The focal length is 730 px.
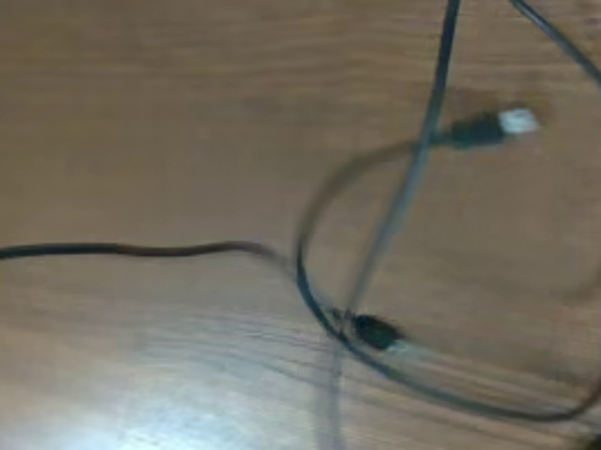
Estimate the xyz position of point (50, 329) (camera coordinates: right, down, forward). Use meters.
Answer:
(-0.187, 0.079, 0.532)

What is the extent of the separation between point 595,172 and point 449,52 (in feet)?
0.299

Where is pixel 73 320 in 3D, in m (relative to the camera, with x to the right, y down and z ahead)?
(-0.166, 0.070, 0.520)

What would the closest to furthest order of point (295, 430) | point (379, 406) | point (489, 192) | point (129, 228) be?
1. point (489, 192)
2. point (379, 406)
3. point (295, 430)
4. point (129, 228)

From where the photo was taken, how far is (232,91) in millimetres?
438

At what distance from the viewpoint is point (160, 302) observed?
476 millimetres

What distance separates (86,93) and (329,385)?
0.258 m

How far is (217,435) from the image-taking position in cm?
46.0

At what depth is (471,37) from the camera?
365mm

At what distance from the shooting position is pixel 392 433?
15.66 inches

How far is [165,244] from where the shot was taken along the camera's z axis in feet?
1.544

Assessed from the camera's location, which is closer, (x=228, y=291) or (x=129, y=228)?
(x=228, y=291)

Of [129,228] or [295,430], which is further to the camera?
[129,228]

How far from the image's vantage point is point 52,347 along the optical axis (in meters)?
0.533

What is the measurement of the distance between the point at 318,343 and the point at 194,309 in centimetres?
9.0

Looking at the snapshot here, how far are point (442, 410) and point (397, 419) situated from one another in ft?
0.087

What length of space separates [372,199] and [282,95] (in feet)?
0.265

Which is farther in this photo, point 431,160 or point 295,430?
point 295,430

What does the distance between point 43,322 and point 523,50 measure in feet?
1.251

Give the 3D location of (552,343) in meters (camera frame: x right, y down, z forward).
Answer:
(0.120, 0.057, 0.353)

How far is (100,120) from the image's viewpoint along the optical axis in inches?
19.45

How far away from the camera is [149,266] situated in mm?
478

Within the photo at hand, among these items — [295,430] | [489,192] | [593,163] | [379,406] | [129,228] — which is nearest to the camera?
[593,163]
